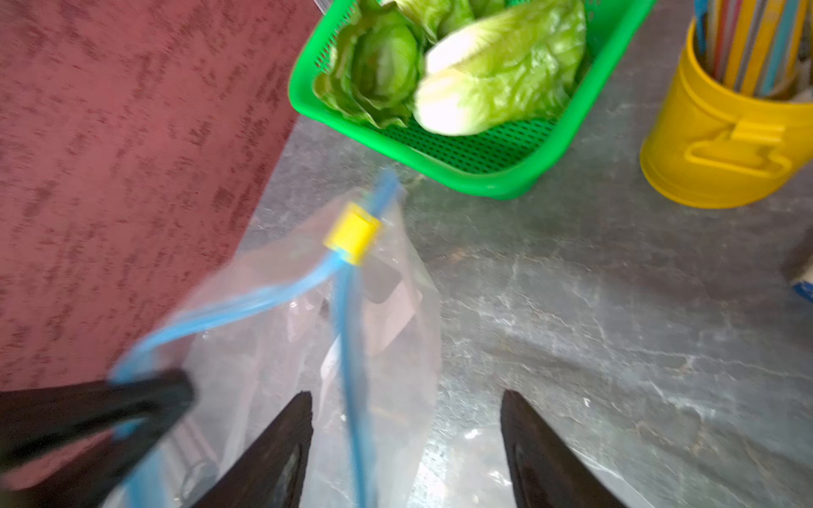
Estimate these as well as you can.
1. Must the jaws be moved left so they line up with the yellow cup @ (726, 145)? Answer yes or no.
No.
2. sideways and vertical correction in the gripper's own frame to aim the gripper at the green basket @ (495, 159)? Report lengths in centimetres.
It's 10.3 cm to the right and 2.8 cm up in the gripper's frame.
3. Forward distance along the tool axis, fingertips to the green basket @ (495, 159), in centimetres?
Still 26.6 cm.
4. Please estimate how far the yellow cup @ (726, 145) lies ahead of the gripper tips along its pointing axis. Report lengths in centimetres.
The yellow cup @ (726, 145): 11.6 cm.
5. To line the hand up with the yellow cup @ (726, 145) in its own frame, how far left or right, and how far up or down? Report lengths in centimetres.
To line the gripper up with the yellow cup @ (726, 145) in its own frame, it should move 19.2 cm to the right and 6.4 cm up.
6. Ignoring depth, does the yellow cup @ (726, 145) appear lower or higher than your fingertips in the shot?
In the shot, the yellow cup @ (726, 145) appears higher than the fingertips.
